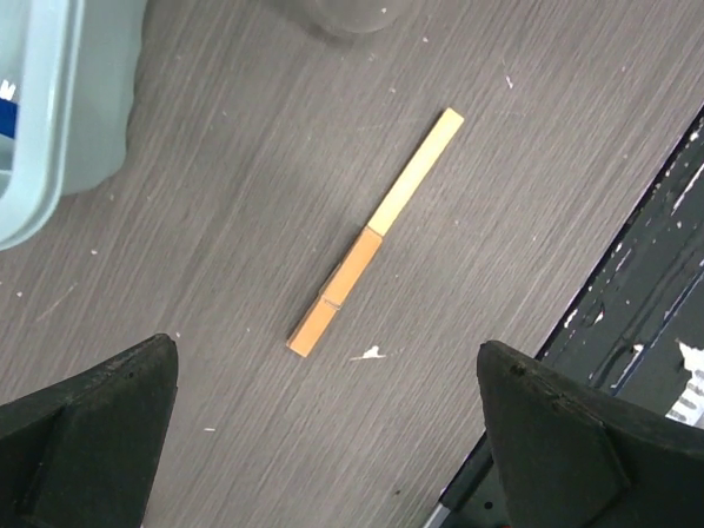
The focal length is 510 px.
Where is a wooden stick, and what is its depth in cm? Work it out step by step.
Location: (343, 279)
Edges: (295, 352), (453, 112)
Span in pixels = √((453 − 295)² + (352 − 112)²) = 287 px
Real span ≈ 17.5 cm
Depth = focal length × real span / span in pixels = 510 × 17.5 / 287 = 31.1 cm
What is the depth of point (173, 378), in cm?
14.7
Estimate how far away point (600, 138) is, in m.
0.319
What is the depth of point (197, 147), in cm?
30.8
